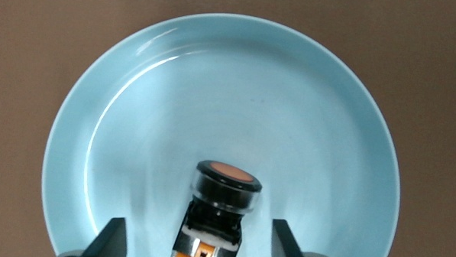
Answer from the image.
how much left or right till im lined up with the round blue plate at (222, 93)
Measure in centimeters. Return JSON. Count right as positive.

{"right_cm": 1.3}

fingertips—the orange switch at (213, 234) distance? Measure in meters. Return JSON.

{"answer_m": 0.031}

